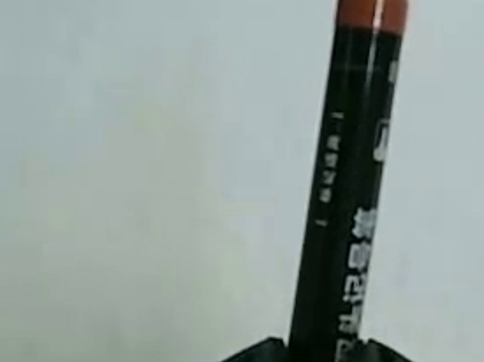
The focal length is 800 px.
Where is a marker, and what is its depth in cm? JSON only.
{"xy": [372, 14], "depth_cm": 12.2}
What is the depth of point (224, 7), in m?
0.274
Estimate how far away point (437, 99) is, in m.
0.249
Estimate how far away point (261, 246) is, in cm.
24.9
